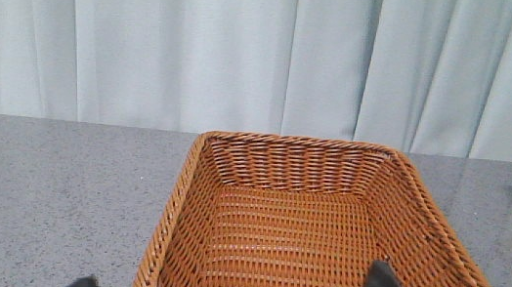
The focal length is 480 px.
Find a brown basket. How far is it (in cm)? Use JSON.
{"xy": [276, 224], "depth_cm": 50.0}
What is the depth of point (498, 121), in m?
0.74
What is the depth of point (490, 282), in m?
0.45
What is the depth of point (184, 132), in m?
0.76
